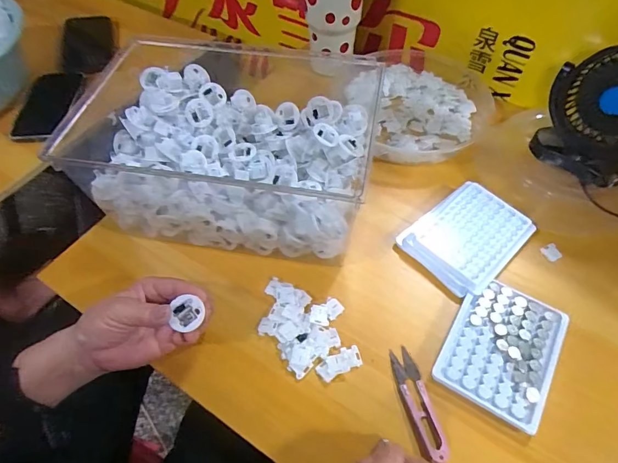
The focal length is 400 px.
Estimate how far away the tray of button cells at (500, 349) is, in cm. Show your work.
Edges: (533, 298), (480, 406)
Physical span ≈ 12.0 cm
Apparent span = sqrt((533 - 480)^2 + (406 - 298)^2) = 120 px
Depth = focal length * physical span / apparent span = 400 * 12.0 / 120 = 40.0 cm
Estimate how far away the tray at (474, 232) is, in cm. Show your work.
Edges: (498, 197), (431, 273)
Physical span ≈ 11.9 cm
Apparent span = sqrt((498 - 431)^2 + (273 - 197)^2) = 101 px
Depth = focal length * physical span / apparent span = 400 * 11.9 / 101 = 47.1 cm
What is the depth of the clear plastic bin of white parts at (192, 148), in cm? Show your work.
Edges: (51, 134), (368, 174)
Physical span ≈ 37.7 cm
Apparent span = sqrt((368 - 51)^2 + (174 - 134)^2) = 320 px
Depth = focal length * physical span / apparent span = 400 * 37.7 / 320 = 47.1 cm
